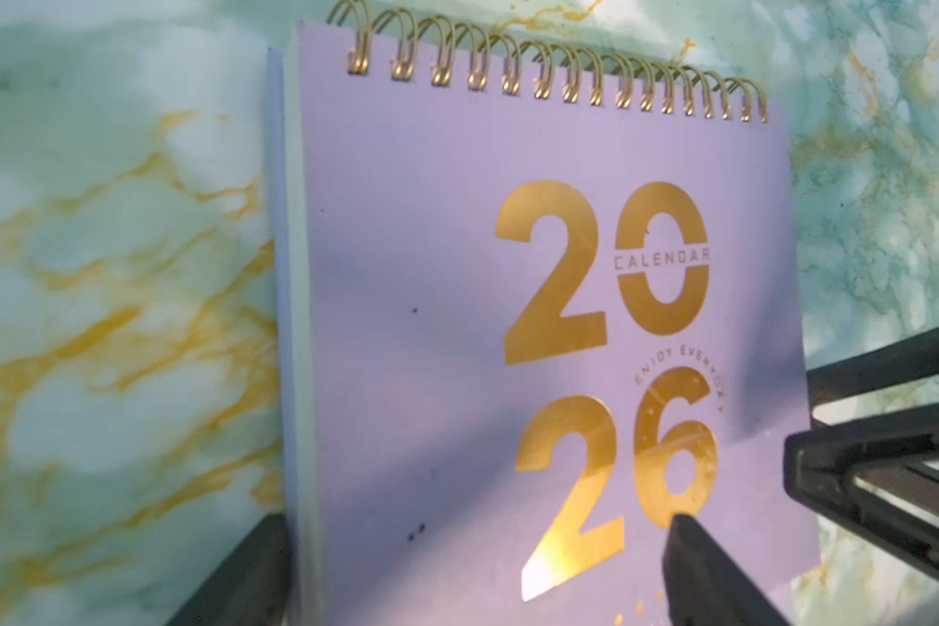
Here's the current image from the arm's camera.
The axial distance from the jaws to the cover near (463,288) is 0.03 m.
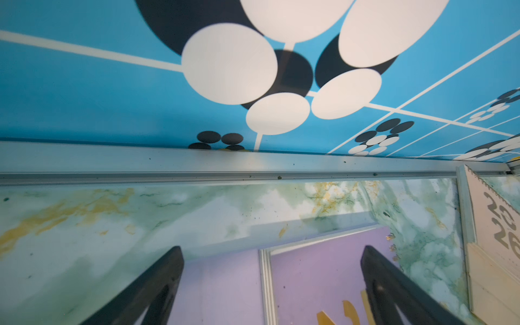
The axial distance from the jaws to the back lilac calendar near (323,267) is 0.04 m.
